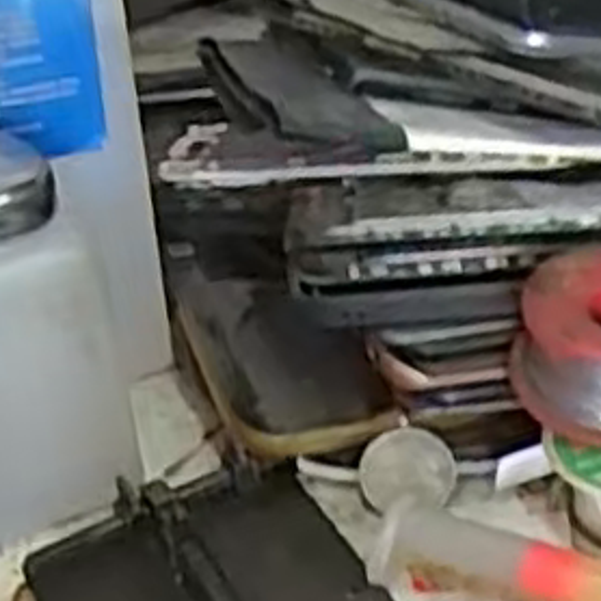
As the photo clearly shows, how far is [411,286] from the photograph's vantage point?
1.283 feet

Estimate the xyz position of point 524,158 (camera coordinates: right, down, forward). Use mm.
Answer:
(69, -43, 418)

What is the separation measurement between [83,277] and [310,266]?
0.075m

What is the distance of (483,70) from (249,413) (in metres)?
0.123

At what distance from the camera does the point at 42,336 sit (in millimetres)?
360

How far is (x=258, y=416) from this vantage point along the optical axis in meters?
0.381

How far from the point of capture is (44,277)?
0.350 meters

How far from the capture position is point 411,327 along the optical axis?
0.385 m

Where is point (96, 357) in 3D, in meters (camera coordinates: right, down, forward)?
(-0.054, 0.015, 0.369)

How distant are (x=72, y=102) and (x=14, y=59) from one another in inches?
0.78

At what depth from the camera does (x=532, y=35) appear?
0.395 meters

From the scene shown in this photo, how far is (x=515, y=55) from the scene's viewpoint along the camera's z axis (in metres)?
0.402

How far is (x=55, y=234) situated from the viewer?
0.353m

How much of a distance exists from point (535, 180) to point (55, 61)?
0.148 metres

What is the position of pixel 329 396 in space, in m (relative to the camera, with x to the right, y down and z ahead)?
(0.009, 0.028, 0.403)

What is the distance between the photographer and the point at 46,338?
36.1 centimetres

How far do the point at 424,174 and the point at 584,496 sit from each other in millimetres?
124

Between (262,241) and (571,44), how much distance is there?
0.409 ft
